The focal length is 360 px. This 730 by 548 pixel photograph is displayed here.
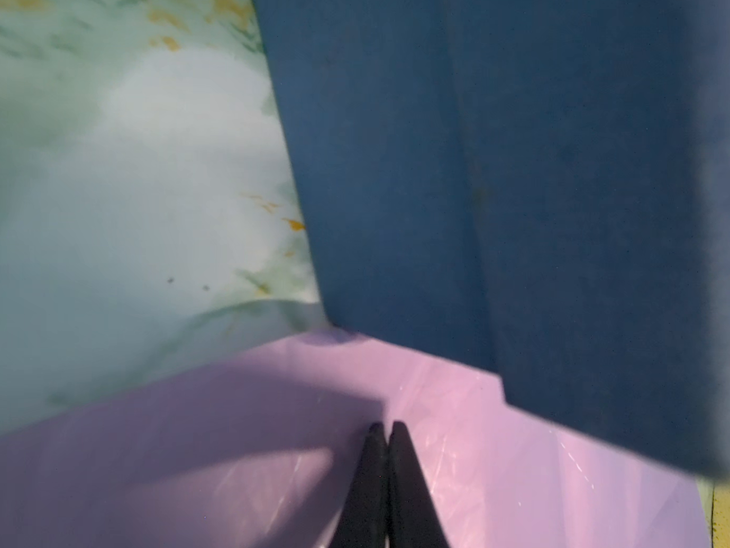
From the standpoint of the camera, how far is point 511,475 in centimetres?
14.2

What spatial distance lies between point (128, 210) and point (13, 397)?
0.101 ft

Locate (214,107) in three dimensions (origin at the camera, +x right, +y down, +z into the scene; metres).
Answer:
(-0.031, -0.033, 0.073)

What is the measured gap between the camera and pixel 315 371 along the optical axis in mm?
91

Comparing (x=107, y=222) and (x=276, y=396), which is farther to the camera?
(x=276, y=396)

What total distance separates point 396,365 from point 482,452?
52mm

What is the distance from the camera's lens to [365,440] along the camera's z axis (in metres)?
0.091

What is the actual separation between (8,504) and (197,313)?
0.114ft

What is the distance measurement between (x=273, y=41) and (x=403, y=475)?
92 mm

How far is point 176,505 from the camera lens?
7.4cm

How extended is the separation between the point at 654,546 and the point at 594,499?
0.129 meters

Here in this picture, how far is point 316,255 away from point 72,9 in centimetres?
6.0

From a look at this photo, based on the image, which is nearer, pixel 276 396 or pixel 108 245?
pixel 108 245

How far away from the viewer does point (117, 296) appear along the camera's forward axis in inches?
2.60

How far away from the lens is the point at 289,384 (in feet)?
0.285

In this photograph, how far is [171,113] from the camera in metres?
0.069

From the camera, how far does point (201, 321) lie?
7.5cm

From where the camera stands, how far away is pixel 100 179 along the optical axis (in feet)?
0.207

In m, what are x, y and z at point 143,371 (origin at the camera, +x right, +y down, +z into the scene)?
(-0.040, 0.016, 0.069)

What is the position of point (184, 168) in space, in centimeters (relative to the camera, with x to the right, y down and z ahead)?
(-3.5, -2.0, 7.1)
